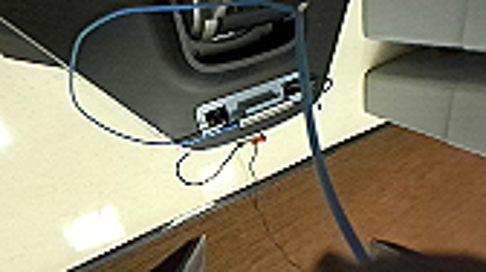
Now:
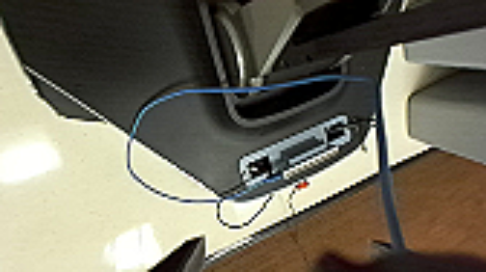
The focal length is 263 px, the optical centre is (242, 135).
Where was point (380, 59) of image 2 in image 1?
[337, 15]
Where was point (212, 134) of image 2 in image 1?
[168, 78]
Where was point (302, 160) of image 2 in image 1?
[258, 111]
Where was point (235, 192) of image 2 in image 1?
[191, 138]
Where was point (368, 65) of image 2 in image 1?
[325, 22]
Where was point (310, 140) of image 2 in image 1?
[267, 93]
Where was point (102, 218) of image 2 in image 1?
[54, 180]
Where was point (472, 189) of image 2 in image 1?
[418, 163]
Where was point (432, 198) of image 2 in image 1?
[383, 170]
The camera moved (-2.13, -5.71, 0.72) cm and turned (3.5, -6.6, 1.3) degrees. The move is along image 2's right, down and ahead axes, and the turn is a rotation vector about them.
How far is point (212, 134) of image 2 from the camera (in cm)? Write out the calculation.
In image 1: (168, 78)
Lens distortion: small
With the camera's turn undone = (168, 78) rotated by (-3.5, 6.6, -1.3) degrees = (199, 97)
Parallax in y = 97 - 134 = -37 px
Pixels from centre = 97 - 135 = -38 px
Depth = (focal length · move down - pixels from centre · move ahead) / parallax = (263 · (-5.71) - (-38) · 0.72) / (-37) = (-1501.73 - (-27.36)) / (-37) = -1474.37 / (-37) = 39.8 cm
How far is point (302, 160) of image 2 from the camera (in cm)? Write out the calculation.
In image 1: (258, 111)
Lens distortion: small
With the camera's turn undone = (258, 111) rotated by (-3.5, 6.6, -1.3) degrees = (288, 126)
Parallax in y = 126 - 160 = -34 px
Pixels from centre = 126 - 135 = -9 px
Depth = (focal length · move down - pixels from centre · move ahead) / parallax = (263 · (-5.71) - (-9) · 0.72) / (-34) = (-1501.73 - (-6.48)) / (-34) = -1495.25 / (-34) = 44.0 cm
